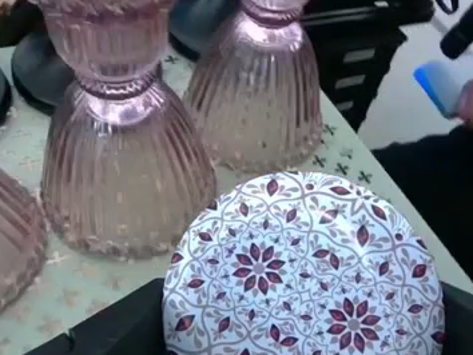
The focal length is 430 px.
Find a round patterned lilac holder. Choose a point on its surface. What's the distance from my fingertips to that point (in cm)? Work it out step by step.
Where the fingertips would meet: at (300, 298), depth ≈ 11.0 cm
Round patterned lilac holder: at (303, 312), depth ≈ 8.7 cm
Ahead = object depth - fingertip depth = 8.7 - 11.0 = -2.3 cm
Right of the fingertips ≈ -0.1 cm
Down from the fingertips ≈ -0.1 cm
Straight-line distance = √(ahead² + right² + down²) = √((-2.3)² + (-0.1)² + (-0.1)²) = 2.3 cm
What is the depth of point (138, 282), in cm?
15.7
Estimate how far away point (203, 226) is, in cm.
9.3
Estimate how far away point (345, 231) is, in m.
0.09
